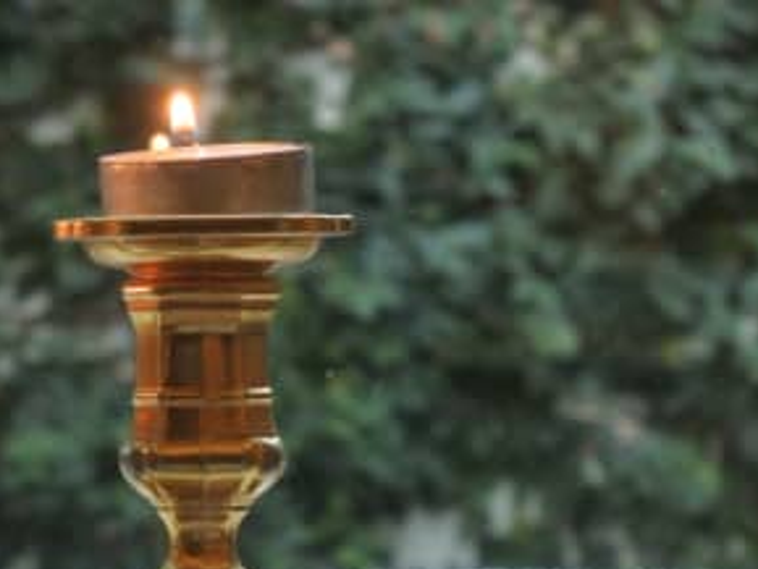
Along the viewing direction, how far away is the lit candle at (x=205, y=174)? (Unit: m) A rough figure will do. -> Depth: 0.91 m.
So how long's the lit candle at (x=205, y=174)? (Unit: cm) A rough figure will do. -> About 4 cm.
